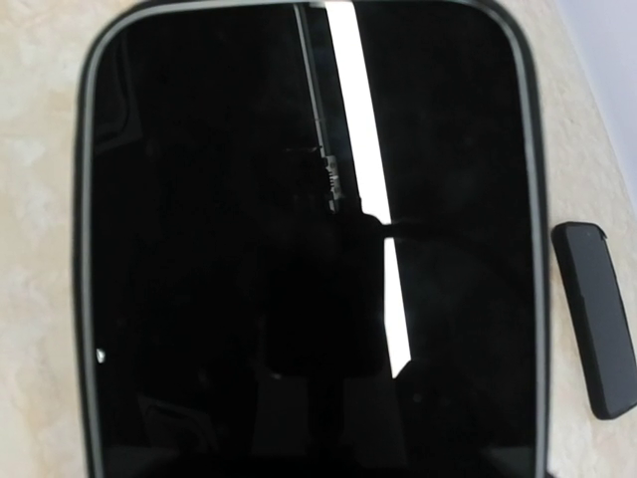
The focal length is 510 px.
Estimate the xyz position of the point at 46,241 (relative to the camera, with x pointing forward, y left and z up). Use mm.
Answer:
(166, 94, -1)

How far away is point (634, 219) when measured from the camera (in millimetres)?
484

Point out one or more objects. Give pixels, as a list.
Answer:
- phone (299, 249)

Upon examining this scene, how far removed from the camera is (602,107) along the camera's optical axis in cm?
53.2

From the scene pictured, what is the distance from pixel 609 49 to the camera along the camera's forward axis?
0.523m

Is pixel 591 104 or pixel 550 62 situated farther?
pixel 591 104

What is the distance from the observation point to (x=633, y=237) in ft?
1.534

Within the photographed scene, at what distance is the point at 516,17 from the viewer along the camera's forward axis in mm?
456

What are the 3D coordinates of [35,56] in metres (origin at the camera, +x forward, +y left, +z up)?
(0.182, 0.112, 0.074)

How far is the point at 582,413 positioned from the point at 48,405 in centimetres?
33.1

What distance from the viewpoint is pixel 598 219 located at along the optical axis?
1.399 ft

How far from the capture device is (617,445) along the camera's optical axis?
33.9cm

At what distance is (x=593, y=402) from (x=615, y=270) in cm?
14.6

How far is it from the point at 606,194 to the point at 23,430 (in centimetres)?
50.3

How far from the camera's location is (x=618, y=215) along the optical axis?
46.0 cm

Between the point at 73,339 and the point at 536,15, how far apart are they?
0.549 metres

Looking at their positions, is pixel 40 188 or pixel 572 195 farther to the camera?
pixel 572 195

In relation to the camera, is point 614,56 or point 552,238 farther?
point 614,56
